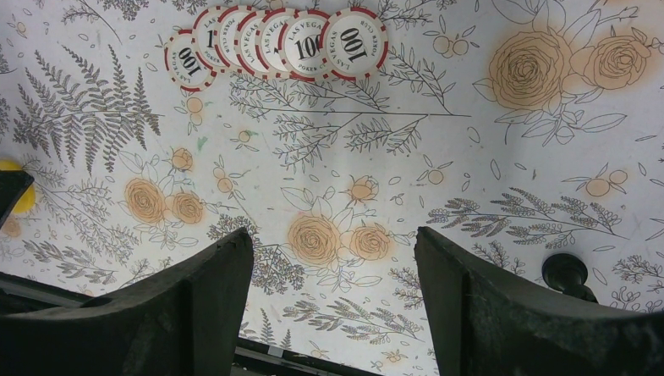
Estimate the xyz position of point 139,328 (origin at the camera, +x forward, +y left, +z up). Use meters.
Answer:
(0.064, 0.034, -0.025)

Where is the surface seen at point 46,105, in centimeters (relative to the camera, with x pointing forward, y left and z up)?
(29.8, 23.3, 6.7)

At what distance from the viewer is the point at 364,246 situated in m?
0.257

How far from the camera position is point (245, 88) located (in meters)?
0.245

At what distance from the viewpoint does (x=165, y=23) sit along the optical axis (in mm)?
247

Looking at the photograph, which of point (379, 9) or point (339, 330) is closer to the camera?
point (379, 9)

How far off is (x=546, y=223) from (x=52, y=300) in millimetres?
462

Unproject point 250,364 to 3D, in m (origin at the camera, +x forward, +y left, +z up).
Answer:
(0.327, 0.073, -0.159)

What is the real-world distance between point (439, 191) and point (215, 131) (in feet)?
0.526

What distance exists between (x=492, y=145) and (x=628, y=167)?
7.2cm

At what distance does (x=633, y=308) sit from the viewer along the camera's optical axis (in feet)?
0.722

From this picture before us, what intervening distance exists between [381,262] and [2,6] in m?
0.344

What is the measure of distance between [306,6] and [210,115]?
0.100 metres

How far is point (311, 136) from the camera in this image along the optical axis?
9.56 inches

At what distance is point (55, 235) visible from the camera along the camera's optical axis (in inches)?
13.61

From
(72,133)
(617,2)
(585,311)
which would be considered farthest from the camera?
(72,133)

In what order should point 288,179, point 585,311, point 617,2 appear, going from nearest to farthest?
point 585,311 → point 617,2 → point 288,179

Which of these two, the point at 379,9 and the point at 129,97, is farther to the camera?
the point at 129,97

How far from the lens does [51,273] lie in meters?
0.365

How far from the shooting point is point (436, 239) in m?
0.125

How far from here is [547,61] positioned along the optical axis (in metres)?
0.192

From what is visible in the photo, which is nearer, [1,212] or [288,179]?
[288,179]

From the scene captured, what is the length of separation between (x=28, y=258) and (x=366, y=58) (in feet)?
1.282
